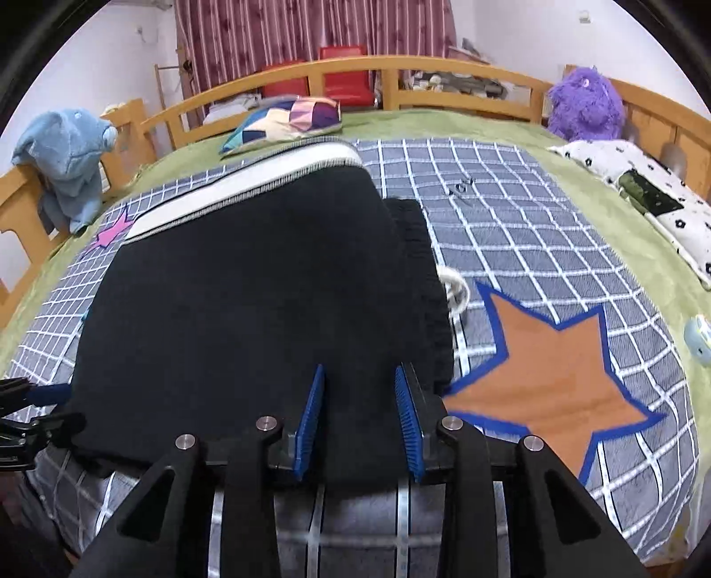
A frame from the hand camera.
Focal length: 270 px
**Question:** Depth estimate for the spot at pixel (267, 281), please. [centimeters] Number only.
**Answer:** 15.3

**Question:** Can you tell how far the spot at pixel (276, 446) is from the camera? [centimeters] Number only.
**Answer:** 6.9

**Question:** For this photo, is the spot at pixel (281, 212) or the spot at pixel (357, 396) closer to the camera?
**Answer:** spot at pixel (357, 396)

**Question:** depth from camera for the spot at pixel (330, 160)
[centimeters] Number only.
**Answer:** 18.4

